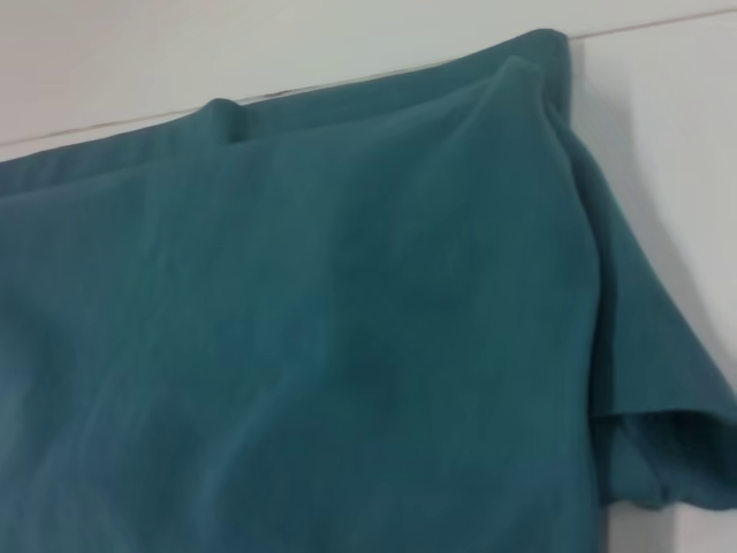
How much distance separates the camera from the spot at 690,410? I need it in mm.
197 mm from the camera.
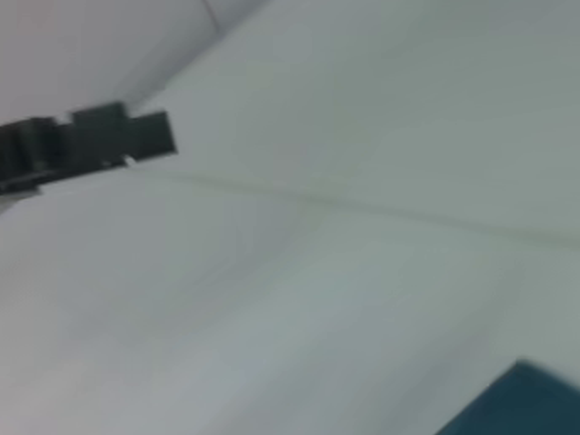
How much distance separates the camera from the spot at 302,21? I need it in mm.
954 mm from the camera.
